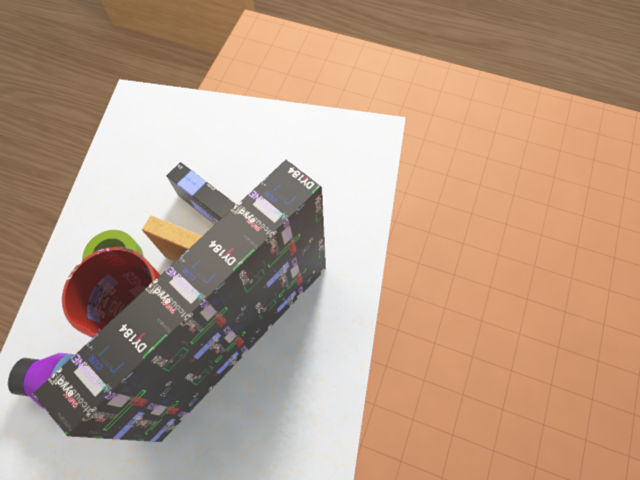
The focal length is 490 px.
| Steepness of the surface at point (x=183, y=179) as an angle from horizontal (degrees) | 1 degree |
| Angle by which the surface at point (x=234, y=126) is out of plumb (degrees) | 90 degrees |
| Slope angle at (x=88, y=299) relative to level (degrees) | 88 degrees |
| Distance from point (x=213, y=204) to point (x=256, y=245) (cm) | 16 centimeters |
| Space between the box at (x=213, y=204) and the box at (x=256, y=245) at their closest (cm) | 5 centimeters |
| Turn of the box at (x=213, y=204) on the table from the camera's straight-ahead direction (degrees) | 47 degrees |
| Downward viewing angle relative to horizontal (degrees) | 67 degrees |
